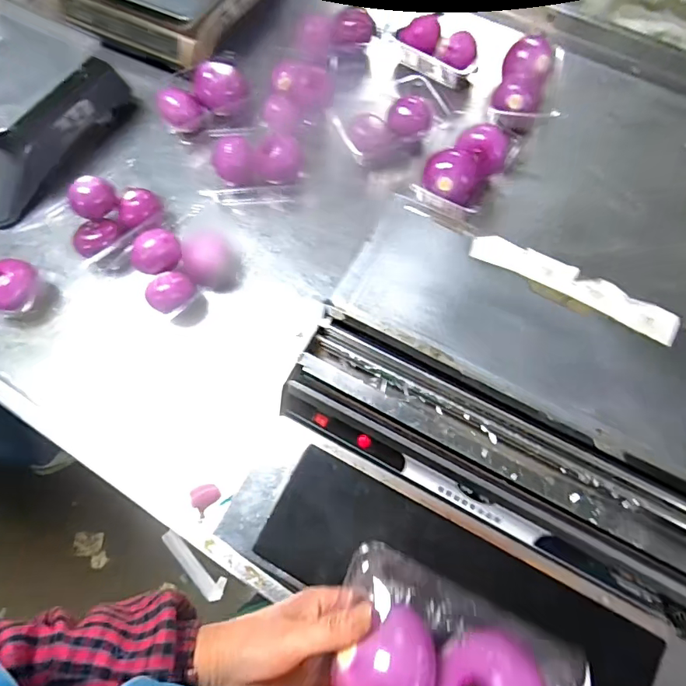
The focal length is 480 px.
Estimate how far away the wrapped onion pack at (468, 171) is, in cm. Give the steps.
Edge pixels: (495, 125), (439, 199)
True span ~ 15.0 cm
Span in pixels = sqrt((495 - 439)**2 + (199 - 125)**2) = 93 px
Distance = focal length * true span / span in pixels = 480 * 15.0 / 93 = 77.4 cm
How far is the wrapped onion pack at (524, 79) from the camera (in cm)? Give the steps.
Edge pixels: (537, 34), (516, 134)
True span ~ 18.2 cm
Span in pixels = sqrt((537 - 516)**2 + (134 - 34)**2) = 102 px
Distance = focal length * true span / span in pixels = 480 * 18.2 / 102 = 85.6 cm
